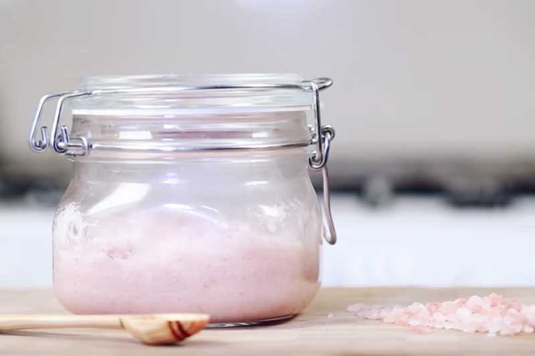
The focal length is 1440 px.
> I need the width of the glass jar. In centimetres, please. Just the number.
10.7
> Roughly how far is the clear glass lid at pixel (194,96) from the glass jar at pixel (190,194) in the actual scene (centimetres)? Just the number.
4.0
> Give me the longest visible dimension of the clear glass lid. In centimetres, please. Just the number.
9.4
